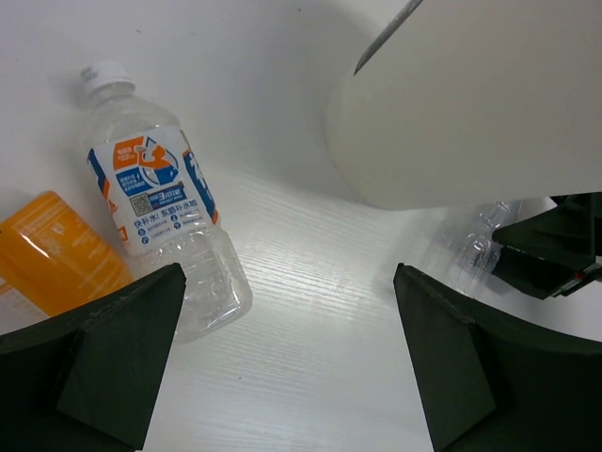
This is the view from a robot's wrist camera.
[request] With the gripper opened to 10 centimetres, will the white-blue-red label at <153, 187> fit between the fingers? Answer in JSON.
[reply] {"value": true}
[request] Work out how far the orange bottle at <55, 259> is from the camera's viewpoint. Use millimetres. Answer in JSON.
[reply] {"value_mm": 203}
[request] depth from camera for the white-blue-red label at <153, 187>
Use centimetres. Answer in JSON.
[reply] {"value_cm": 23.0}
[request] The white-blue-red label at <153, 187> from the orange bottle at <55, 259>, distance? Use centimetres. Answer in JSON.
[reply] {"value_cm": 6.7}
